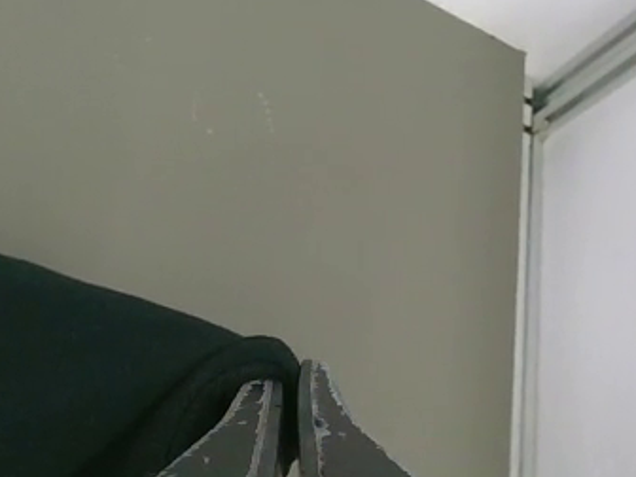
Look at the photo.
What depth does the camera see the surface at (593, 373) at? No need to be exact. About 52 cm from the camera.
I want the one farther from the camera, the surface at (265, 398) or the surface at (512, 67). It would be the surface at (512, 67).
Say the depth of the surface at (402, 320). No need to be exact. Roughly 47 cm.
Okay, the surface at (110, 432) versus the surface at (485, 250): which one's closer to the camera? Closer: the surface at (110, 432)
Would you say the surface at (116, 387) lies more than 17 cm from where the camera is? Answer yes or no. yes
